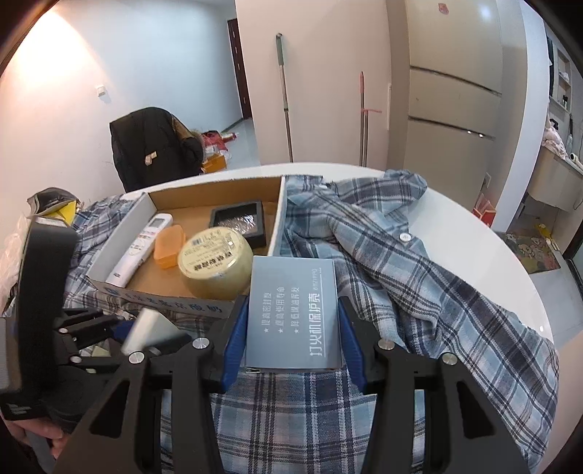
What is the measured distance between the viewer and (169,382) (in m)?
0.06

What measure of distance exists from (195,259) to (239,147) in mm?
2831

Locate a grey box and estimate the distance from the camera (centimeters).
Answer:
[293,310], 10.7 centimeters

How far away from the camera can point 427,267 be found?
0.585 feet

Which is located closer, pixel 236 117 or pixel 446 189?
pixel 446 189

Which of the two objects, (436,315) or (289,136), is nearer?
(436,315)

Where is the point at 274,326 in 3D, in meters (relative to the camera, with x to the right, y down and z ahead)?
(-0.007, 0.039, 0.101)

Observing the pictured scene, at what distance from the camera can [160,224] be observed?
28.6 cm

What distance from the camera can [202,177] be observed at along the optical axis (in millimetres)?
426

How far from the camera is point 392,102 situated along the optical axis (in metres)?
1.06

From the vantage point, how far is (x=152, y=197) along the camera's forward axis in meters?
0.32

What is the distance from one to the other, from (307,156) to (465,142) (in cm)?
106.9

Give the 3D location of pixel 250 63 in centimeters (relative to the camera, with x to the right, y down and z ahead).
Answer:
(-26.1, -119.1, 110.8)

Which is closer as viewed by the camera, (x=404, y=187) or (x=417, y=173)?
(x=404, y=187)

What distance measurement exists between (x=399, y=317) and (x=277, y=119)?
1.52 metres

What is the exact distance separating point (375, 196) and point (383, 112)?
130.6 cm

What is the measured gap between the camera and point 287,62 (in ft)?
3.54

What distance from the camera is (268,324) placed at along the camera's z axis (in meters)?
0.10
